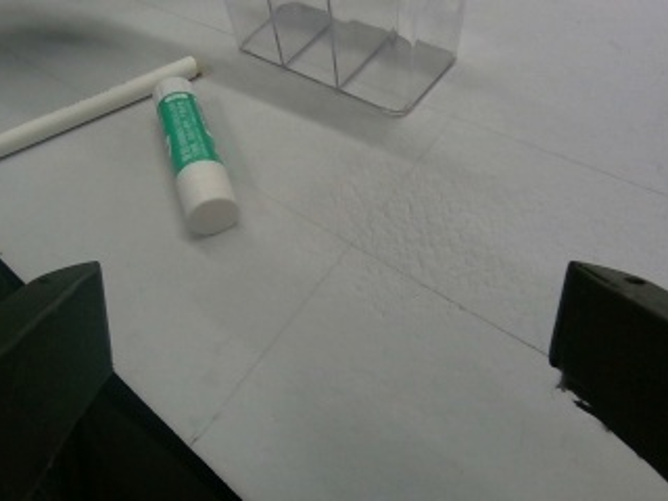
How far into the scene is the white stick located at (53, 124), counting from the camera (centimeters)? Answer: 27.8 centimeters
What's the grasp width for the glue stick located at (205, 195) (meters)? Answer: 0.022 meters
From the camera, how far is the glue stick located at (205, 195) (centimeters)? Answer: 20.6 centimeters
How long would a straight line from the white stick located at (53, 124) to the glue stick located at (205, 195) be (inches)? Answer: 5.5 inches
